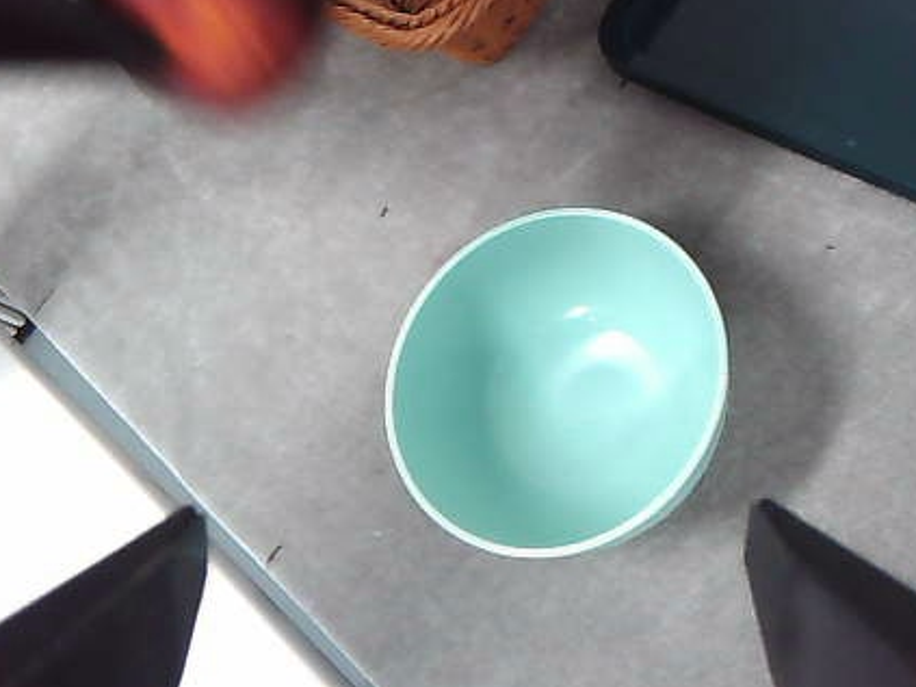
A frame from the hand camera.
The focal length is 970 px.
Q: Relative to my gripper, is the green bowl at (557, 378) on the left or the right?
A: right
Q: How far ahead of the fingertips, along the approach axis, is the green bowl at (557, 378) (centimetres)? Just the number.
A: 23.2
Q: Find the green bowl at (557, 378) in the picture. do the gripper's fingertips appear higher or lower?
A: lower
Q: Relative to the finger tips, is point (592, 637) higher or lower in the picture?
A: lower
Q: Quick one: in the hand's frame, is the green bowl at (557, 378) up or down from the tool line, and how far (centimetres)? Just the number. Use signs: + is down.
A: 9.0
